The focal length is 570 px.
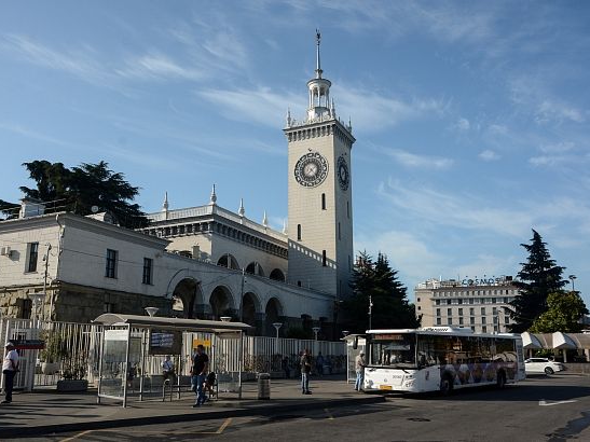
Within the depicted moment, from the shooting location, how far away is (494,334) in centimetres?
2635

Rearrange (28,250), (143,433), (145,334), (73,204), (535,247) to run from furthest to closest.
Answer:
1. (535,247)
2. (73,204)
3. (28,250)
4. (145,334)
5. (143,433)

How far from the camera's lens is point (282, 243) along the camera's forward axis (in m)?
60.9

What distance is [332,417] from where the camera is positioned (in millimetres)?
14606

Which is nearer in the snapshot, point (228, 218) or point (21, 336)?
point (21, 336)

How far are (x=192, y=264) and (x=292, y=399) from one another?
2140cm

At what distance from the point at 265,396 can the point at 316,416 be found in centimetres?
354

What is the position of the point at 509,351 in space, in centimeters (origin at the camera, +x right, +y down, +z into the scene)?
(1007, 615, 2709)

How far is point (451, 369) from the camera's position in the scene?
878 inches

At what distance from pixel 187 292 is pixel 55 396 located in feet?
77.3

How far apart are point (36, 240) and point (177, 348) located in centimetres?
1633

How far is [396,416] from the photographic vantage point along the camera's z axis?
592 inches

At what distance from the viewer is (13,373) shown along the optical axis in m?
15.9

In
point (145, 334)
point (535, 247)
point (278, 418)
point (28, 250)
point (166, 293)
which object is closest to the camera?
point (278, 418)

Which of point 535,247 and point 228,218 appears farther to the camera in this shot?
point 535,247

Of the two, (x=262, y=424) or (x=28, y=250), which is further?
(x=28, y=250)

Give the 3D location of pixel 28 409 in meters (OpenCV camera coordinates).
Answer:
(-6.69, 4.72, 14.34)

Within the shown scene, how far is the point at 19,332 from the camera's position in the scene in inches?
735

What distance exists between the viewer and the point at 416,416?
15001mm

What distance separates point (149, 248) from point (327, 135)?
102ft

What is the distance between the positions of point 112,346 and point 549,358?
4790 centimetres

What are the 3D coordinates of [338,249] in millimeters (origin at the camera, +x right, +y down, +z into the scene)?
(4463, 2961, 59559)

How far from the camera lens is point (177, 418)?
13802mm
